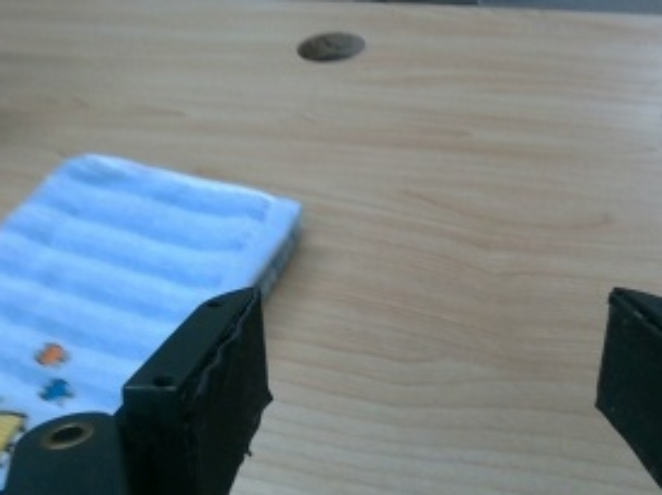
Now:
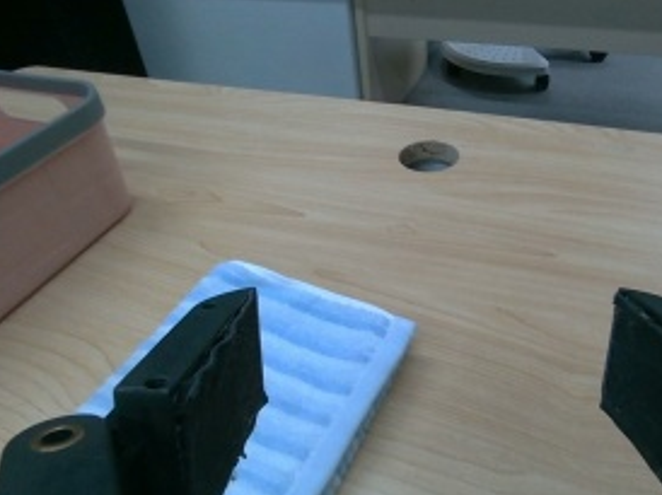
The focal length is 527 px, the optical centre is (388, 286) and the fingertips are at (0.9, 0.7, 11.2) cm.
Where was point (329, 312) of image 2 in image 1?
[200, 201]
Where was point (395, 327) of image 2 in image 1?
[276, 209]
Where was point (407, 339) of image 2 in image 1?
[291, 221]
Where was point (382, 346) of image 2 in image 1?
[261, 230]
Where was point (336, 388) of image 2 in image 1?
[204, 281]
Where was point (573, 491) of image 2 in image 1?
[491, 373]
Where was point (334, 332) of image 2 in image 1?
[206, 222]
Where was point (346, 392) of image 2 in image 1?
[215, 284]
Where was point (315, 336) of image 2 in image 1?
[184, 231]
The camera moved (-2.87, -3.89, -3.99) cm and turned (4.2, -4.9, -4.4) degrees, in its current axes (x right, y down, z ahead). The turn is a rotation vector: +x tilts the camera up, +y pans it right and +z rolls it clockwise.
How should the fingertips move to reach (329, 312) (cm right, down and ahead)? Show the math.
In image 1: (200, 201)
Lens distortion: small
Without the rotation = (200, 201) rotated by (-4.2, 4.9, 4.4) degrees = (256, 230)
Parallax in y = 230 - 312 = -82 px
Pixels from centre = 230 - 286 = -56 px
Depth = (focal length · move down - pixels from centre · move ahead) / parallax = (527 · (-3.89) - (-56) · (-3.99)) / (-82) = (-2050.03 - 223.44) / (-82) = -2273.47 / (-82) = 27.7 cm
Right of the camera = (x - centre x) · depth / focal length = (329 - 388) · 27.7 / 527 = -3.1 cm
Down from the camera = (y - centre y) · depth / focal length = (312 - 286) · 27.7 / 527 = 1.4 cm
Offset = (right, down, depth) - fingertips = (-3.1, 1.4, 27.7) - (0.9, 0.7, 11.2) = (-4.0, 0.7, 16.5) cm
Between the fingers? no
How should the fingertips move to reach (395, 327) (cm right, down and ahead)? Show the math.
In image 1: (276, 209)
Lens distortion: small
Without the rotation = (276, 209) rotated by (-4.2, 4.9, 4.4) degrees = (328, 242)
Parallax in y = 242 - 327 = -85 px
Pixels from centre = 242 - 286 = -44 px
Depth = (focal length · move down - pixels from centre · move ahead) / parallax = (527 · (-3.89) - (-44) · (-3.99)) / (-85) = (-2050.03 - 175.56) / (-85) = -2225.59 / (-85) = 26.2 cm
Right of the camera = (x - centre x) · depth / focal length = (395 - 388) · 26.2 / 527 = 0.3 cm
Down from the camera = (y - centre y) · depth / focal length = (327 - 286) · 26.2 / 527 = 2.0 cm
Offset = (right, down, depth) - fingertips = (0.3, 2.0, 26.2) - (0.9, 0.7, 11.2) = (-0.6, 1.3, 15.0) cm
Between the fingers? no
